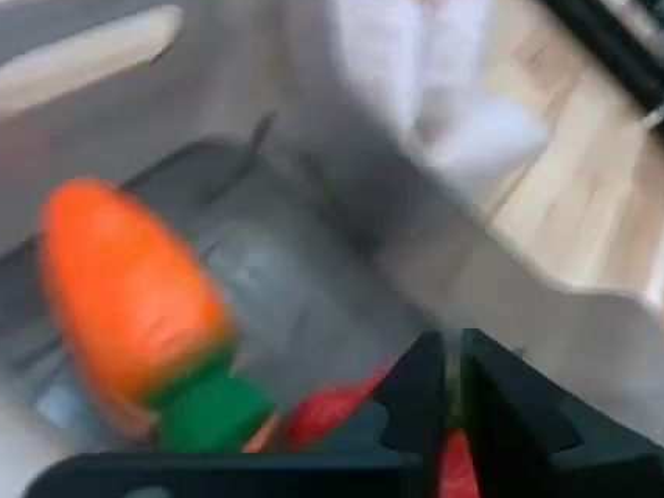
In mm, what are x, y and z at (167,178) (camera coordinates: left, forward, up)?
(63, 206, 27)

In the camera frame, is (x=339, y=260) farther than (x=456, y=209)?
Yes

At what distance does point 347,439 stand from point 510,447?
24 millimetres

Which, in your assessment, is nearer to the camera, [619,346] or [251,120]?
[619,346]

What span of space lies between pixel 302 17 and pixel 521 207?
0.173m

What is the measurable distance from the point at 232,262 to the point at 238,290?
0.012 meters

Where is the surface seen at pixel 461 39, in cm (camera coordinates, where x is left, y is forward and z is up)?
(-7.5, 28.9, 12.2)

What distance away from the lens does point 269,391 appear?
182 mm

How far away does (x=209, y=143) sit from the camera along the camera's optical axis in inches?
8.66

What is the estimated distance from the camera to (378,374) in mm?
202

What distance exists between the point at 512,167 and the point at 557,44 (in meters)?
0.239

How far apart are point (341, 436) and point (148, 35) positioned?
137 mm

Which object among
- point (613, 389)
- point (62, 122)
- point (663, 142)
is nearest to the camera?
point (613, 389)

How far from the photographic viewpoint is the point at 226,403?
139 mm

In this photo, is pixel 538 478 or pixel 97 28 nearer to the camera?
pixel 538 478

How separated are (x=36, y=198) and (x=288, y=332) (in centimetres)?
9.6

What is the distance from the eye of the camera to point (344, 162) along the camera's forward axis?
0.211m

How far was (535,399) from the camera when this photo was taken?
0.223ft

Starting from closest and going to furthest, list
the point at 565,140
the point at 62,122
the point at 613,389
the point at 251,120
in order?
the point at 613,389 < the point at 62,122 < the point at 251,120 < the point at 565,140

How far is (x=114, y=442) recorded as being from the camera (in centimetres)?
15.8

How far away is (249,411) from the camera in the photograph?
0.462 feet

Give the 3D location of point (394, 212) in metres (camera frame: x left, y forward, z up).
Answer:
(-0.026, 0.209, 0.015)

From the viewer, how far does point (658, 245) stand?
1.095 ft
